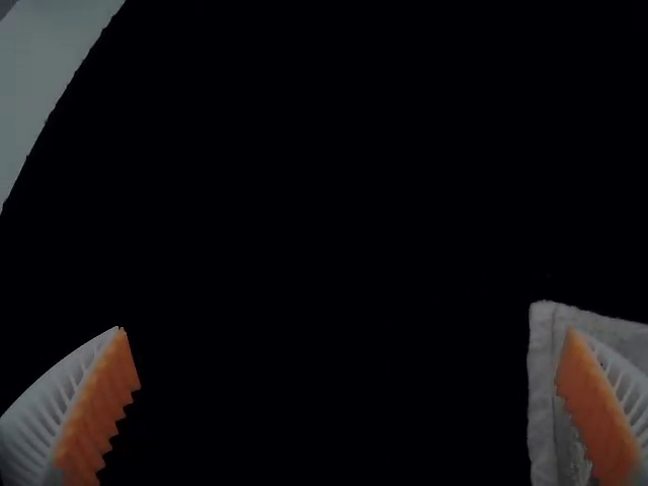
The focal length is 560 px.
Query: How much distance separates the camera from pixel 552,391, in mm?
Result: approximately 219 mm
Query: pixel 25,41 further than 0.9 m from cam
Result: no
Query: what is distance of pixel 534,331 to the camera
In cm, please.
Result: approximately 24.0 cm
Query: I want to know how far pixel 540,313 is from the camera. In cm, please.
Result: approximately 24.6 cm
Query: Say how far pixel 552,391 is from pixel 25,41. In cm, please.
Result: approximately 54.7 cm
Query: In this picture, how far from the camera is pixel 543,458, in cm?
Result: approximately 19.5 cm
